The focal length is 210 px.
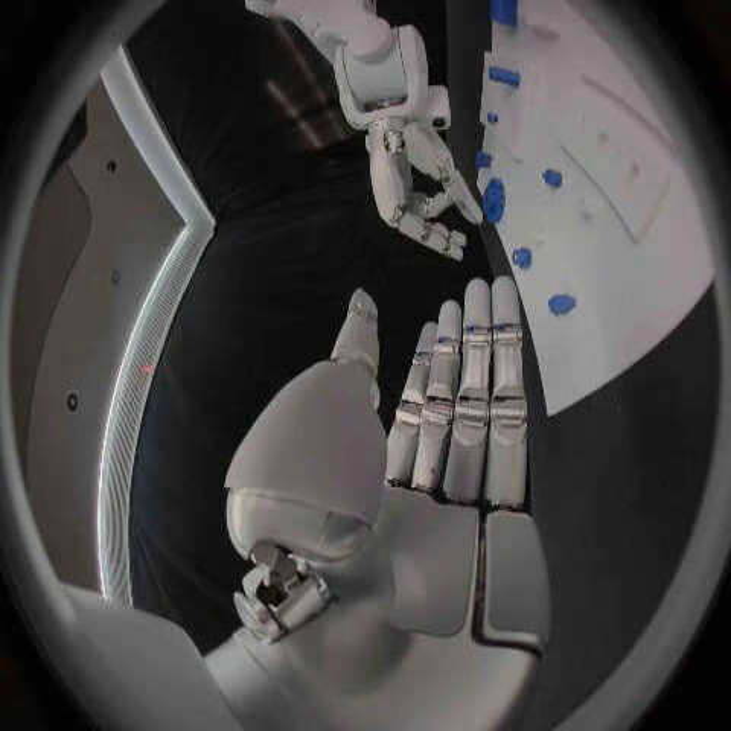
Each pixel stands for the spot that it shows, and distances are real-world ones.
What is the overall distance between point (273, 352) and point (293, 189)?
1.11 metres

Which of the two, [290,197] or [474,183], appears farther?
[290,197]

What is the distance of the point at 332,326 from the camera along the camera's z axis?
2.743 feet

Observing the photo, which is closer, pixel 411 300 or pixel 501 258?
pixel 501 258

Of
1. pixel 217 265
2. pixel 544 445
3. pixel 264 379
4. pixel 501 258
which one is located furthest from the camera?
pixel 217 265

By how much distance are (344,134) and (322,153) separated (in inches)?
7.68

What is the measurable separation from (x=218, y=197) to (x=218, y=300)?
32.72 inches

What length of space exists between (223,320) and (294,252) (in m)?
0.49

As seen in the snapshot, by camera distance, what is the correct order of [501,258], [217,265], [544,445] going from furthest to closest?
[217,265] > [501,258] > [544,445]

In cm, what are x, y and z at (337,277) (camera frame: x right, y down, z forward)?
(-15.0, -32.1, 91.6)

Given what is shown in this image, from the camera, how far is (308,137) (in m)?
1.05

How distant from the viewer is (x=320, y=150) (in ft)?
3.75

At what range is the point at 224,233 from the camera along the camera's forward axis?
4.062ft

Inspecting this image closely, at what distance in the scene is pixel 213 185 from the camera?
1078 millimetres

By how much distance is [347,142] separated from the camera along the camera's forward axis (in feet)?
3.71

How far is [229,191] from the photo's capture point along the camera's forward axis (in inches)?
45.97

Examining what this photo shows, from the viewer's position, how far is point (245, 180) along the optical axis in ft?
3.81

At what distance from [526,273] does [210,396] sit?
1.14 meters

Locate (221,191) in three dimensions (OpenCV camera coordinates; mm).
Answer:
(-1144, -1074, 1141)

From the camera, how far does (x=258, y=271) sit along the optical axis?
1023 millimetres

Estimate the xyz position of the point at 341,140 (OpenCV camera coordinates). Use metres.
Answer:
(-0.196, -1.245, 1.117)

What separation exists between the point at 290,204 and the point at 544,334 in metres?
1.52

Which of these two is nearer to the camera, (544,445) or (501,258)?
(544,445)
